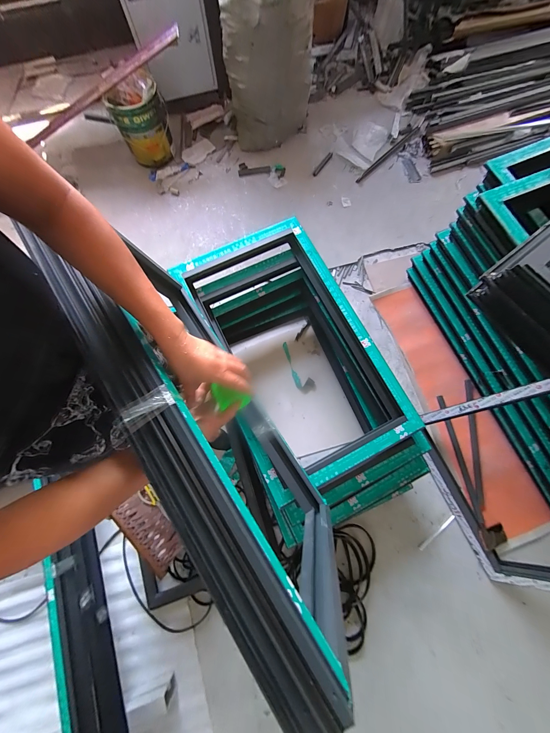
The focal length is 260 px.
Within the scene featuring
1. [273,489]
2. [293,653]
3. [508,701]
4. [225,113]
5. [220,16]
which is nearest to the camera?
[293,653]

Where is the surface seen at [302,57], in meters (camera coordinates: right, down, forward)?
(0.142, -1.569, 1.306)

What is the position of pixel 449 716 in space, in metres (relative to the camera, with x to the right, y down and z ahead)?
(0.692, 1.391, 1.021)

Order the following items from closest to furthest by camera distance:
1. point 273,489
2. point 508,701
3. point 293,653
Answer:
point 293,653 → point 273,489 → point 508,701

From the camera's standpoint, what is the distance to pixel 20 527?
27.6 centimetres

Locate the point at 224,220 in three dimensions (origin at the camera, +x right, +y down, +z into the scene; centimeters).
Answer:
(-30.9, -89.5, 157.5)

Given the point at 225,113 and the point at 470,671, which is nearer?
the point at 470,671

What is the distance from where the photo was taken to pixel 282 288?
1198 mm

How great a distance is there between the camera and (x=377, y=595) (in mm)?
1162

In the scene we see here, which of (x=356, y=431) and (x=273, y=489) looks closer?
(x=273, y=489)

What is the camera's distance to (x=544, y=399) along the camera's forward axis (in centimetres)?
101.0

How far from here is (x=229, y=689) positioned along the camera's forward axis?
1063mm

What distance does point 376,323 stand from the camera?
1418 mm

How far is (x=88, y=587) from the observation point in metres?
0.97

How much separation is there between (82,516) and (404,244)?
1.81 metres

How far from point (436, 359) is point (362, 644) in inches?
52.12

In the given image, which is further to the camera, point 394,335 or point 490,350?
point 394,335

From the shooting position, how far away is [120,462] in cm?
36.5

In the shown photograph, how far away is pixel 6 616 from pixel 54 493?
1.50m

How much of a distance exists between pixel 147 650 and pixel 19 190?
165.3 centimetres

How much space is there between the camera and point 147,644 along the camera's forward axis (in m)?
1.10

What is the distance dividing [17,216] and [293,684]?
0.61 m

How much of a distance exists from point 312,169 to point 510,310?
5.218 feet
